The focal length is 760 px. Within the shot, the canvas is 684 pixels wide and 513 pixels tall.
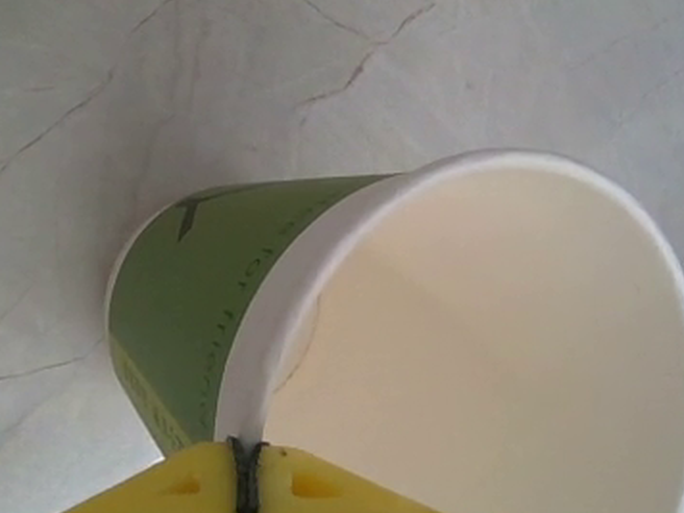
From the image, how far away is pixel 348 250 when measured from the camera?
102 millimetres

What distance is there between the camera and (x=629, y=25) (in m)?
0.270

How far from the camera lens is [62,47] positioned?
0.594 ft

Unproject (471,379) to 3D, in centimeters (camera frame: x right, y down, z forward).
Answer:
(2.8, 2.7, 17.2)

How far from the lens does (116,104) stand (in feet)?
0.622

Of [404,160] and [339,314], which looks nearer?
[339,314]

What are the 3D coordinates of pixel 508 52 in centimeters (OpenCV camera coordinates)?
(5.3, -6.6, 24.7)

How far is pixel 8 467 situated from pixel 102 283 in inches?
2.10

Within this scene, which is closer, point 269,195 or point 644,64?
point 269,195

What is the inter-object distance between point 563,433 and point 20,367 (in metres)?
0.129

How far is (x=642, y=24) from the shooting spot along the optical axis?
0.895 ft

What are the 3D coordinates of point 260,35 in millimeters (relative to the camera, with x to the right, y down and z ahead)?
(-23, -62, 206)

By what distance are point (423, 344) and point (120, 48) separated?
0.106m

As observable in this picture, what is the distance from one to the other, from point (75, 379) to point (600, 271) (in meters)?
0.131

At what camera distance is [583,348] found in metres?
0.152

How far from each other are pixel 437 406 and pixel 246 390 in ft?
0.286

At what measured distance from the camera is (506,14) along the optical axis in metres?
0.245

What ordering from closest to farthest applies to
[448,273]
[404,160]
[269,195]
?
[269,195], [448,273], [404,160]

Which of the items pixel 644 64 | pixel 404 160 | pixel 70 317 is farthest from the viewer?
pixel 644 64

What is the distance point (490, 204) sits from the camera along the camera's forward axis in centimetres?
14.2

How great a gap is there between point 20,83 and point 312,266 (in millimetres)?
115

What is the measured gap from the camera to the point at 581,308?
5.88 inches

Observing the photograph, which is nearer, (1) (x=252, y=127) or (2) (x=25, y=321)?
(2) (x=25, y=321)
